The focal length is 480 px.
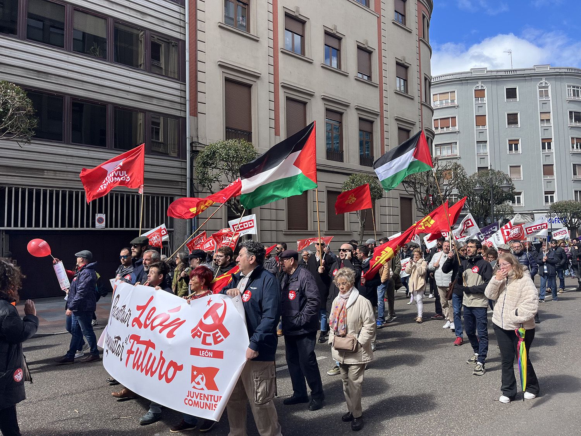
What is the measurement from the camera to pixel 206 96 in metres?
17.7

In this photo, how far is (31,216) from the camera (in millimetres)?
14055

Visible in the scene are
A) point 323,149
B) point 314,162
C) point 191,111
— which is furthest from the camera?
point 323,149

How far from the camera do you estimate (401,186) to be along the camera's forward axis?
26297 mm

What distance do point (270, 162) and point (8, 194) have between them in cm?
997

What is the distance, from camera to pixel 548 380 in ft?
19.7

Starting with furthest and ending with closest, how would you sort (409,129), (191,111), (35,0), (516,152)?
1. (516,152)
2. (409,129)
3. (191,111)
4. (35,0)

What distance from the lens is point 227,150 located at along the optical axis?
1543cm

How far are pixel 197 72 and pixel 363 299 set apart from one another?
14.7 meters

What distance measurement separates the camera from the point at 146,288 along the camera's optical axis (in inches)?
191

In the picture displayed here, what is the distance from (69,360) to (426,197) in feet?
65.5

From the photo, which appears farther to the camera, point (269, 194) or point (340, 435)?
point (269, 194)

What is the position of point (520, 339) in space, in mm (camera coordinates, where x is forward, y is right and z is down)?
(5289, 2550, 1349)

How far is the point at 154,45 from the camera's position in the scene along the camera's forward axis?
17016 millimetres

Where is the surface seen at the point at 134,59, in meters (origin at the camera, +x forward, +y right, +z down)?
(16.50, -5.40, -5.48)

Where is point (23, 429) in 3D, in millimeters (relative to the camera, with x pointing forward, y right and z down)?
(4711, -2643, 2086)

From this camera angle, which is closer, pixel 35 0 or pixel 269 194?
pixel 269 194

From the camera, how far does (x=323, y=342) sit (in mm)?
8445

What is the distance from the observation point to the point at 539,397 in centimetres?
536

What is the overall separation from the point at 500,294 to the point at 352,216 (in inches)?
704

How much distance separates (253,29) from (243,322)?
17.8 metres

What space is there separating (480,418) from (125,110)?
14.8 m

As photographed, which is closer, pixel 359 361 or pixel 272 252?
pixel 359 361
